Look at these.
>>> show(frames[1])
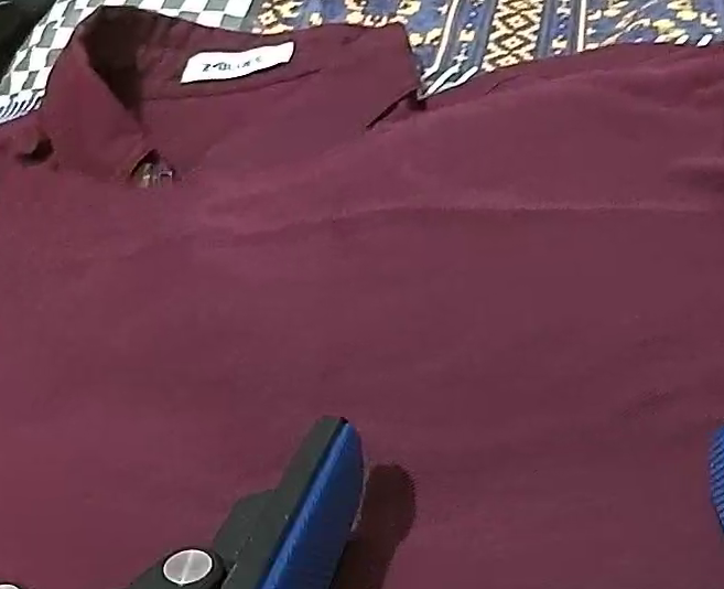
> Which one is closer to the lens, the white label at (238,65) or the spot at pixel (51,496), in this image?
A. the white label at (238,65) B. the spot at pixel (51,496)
B
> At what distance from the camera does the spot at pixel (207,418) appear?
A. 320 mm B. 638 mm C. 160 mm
C
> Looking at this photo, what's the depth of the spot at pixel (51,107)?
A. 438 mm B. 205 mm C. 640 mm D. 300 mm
D
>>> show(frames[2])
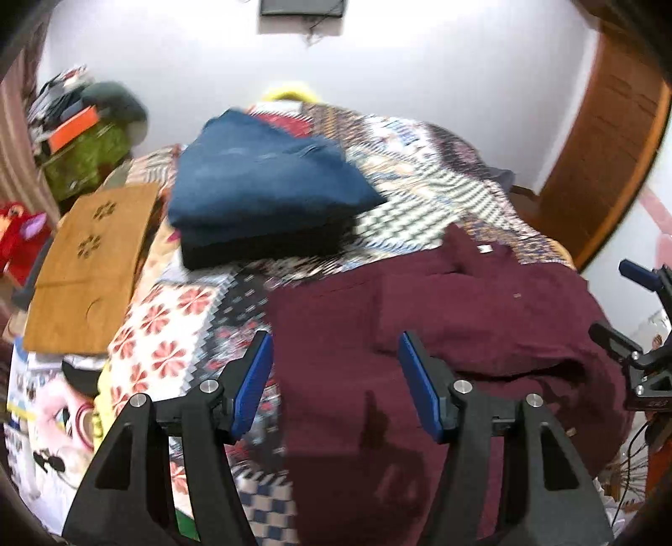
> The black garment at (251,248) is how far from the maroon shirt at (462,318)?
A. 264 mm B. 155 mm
A
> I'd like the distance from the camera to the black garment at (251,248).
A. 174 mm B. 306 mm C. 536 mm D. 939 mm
B
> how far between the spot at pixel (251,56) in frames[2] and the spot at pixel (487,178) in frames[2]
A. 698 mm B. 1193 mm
B
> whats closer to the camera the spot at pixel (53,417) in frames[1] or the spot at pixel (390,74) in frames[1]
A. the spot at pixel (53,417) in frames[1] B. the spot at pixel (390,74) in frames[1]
A
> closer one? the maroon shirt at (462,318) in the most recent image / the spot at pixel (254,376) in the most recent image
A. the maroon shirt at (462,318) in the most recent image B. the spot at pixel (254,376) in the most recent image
B
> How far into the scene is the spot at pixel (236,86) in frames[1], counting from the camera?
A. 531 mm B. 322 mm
B
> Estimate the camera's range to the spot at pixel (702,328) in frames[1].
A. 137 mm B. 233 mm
A
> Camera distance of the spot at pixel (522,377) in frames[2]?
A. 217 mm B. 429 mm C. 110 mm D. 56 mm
A
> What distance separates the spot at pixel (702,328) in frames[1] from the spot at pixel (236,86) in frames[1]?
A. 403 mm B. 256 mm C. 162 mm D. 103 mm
B
